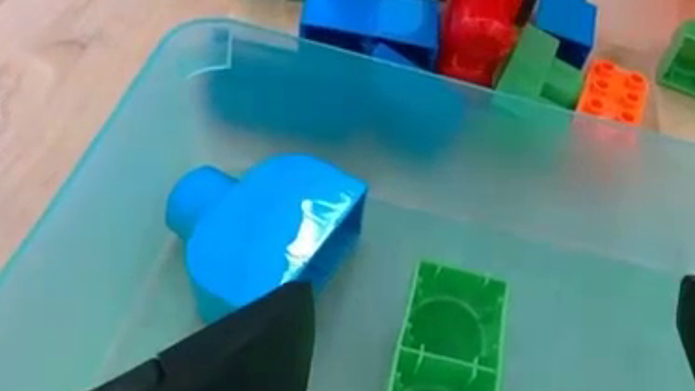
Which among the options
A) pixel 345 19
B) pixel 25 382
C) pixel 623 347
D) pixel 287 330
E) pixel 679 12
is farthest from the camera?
pixel 679 12

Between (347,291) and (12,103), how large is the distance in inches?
6.33

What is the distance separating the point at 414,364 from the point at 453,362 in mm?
11

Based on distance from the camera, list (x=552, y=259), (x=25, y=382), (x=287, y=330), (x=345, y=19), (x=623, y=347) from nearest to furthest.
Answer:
(x=287, y=330) < (x=25, y=382) < (x=623, y=347) < (x=552, y=259) < (x=345, y=19)

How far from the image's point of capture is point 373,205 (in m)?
0.25

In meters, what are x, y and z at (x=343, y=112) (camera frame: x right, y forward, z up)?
(-0.001, 0.242, 0.033)

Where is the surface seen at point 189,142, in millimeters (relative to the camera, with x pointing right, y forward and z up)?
(-63, 257, 22)

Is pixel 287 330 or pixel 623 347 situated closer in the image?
pixel 287 330

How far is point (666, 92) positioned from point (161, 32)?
0.27 m

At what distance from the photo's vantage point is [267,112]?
24.7cm

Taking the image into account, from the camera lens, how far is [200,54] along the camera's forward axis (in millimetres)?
215

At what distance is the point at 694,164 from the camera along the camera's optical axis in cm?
20.3

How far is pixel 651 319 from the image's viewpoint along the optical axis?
0.23 metres

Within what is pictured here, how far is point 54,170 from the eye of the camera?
0.25 metres

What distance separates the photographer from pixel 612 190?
24.1cm

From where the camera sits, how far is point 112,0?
31.5 cm

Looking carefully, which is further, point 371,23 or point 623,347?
point 371,23

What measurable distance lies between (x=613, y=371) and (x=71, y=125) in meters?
0.24

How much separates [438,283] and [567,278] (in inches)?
3.09

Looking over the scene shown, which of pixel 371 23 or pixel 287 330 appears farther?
pixel 371 23

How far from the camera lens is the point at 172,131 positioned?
23.6 cm

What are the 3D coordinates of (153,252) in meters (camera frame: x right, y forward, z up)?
(-0.069, 0.232, -0.021)
